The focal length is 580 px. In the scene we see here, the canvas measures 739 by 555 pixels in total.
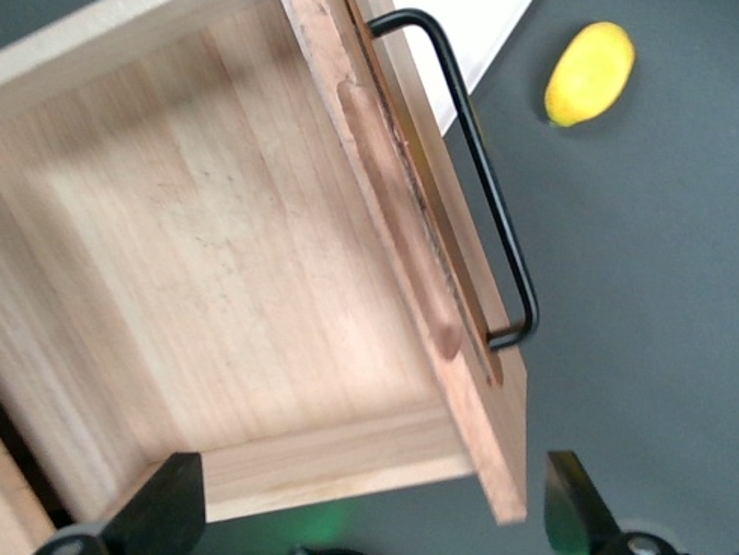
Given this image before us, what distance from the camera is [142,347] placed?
40.2 cm

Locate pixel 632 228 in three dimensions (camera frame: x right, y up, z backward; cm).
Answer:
(23.5, 4.4, -50.2)

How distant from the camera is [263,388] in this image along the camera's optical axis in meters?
0.394

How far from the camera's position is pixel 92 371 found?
1.367 ft

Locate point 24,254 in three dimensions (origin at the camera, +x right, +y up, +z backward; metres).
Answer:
(-0.223, 0.015, -0.388)

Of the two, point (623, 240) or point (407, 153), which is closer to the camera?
point (407, 153)

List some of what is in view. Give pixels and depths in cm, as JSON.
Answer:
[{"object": "drawer", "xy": [219, 248], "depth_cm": 35.8}, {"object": "yellow lemon", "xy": [590, 73], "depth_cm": 42.9}]

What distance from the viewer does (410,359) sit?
358mm

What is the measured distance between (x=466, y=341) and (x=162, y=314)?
0.231 metres

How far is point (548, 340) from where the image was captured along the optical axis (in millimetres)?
564

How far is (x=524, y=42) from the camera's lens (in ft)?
1.551

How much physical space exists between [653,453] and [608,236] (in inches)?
9.40

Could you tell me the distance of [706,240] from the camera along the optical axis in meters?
0.488

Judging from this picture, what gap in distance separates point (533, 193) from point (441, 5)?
7.11 inches

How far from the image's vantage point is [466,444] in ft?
0.802

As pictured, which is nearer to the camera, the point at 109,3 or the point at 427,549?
the point at 109,3

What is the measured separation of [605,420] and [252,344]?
0.385 m

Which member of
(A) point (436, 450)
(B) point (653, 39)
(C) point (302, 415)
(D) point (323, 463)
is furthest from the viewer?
(B) point (653, 39)
